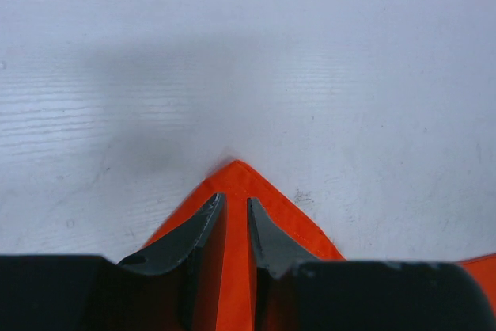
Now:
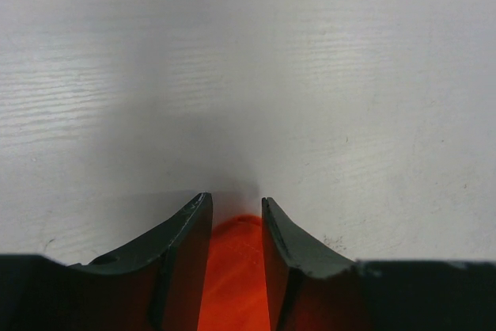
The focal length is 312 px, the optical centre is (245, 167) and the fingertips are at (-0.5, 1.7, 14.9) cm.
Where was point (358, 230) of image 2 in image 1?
[322, 187]
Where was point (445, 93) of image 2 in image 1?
[383, 91]
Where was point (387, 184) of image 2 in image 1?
[342, 154]
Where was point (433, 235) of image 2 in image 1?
[379, 199]
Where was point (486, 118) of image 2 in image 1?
[414, 112]
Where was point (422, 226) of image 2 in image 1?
[371, 191]
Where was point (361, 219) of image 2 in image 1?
[324, 179]
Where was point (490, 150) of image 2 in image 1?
[418, 136]
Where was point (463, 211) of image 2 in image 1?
[401, 182]
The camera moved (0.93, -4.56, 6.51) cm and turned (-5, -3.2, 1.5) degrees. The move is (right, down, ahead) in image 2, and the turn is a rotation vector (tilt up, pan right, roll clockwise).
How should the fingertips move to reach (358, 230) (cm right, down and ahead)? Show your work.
In image 1: (322, 187)
Lens distortion: small
Corrected for the turn = (322, 187) rotated by (5, 3.2, -1.5) degrees = (341, 158)
Disparity in y = 158 - 230 = -72 px
Pixels from centre = 158 - 167 = -9 px
Depth = (focal length * move down - pixels from centre * move ahead) / disparity = (312 * (-4.56) - (-9) * 6.51) / (-72) = (-1422.72 - (-58.59)) / (-72) = -1364.13 / (-72) = 18.9 cm
Right of the camera = (x - centre x) * depth / focal length = (358 - 245) * 18.9 / 312 = 6.8 cm
Down from the camera = (y - centre y) * depth / focal length = (230 - 167) * 18.9 / 312 = 3.8 cm
From the fingertips = (right, down, depth) - fingertips = (6.8, 3.8, 18.9) - (-0.5, 1.7, 14.9) = (7.3, 2.1, 4.0) cm
Between the fingers? no
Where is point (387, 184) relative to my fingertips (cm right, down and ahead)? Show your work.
In image 1: (342, 154)
Lens distortion: small
Corrected for the turn = (342, 154) rotated by (5, 3.2, -1.5) degrees = (362, 123)
Disparity in y = 123 - 184 = -61 px
Pixels from centre = 123 - 167 = -44 px
Depth = (focal length * move down - pixels from centre * move ahead) / disparity = (312 * (-4.56) - (-44) * 6.51) / (-61) = (-1422.72 - (-286.44)) / (-61) = -1136.28 / (-61) = 18.6 cm
Right of the camera = (x - centre x) * depth / focal length = (387 - 245) * 18.6 / 312 = 8.5 cm
Down from the camera = (y - centre y) * depth / focal length = (184 - 167) * 18.6 / 312 = 1.0 cm
From the fingertips = (right, down, depth) - fingertips = (8.5, 1.0, 18.6) - (-0.5, 1.7, 14.9) = (9.0, -0.7, 3.7) cm
Between the fingers? no
